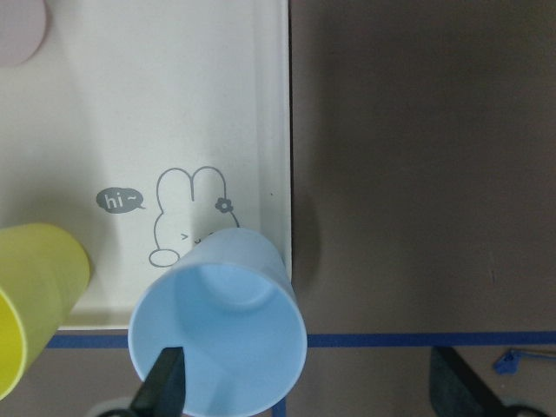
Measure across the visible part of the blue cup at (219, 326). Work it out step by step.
Physical span ≈ 7.7 cm
Opposite edges: (169, 269), (281, 397)
Span in the image = √((281 − 169)² + (397 − 269)²) = 170 px
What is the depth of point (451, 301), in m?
0.261
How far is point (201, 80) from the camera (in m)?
0.226
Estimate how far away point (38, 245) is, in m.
0.212
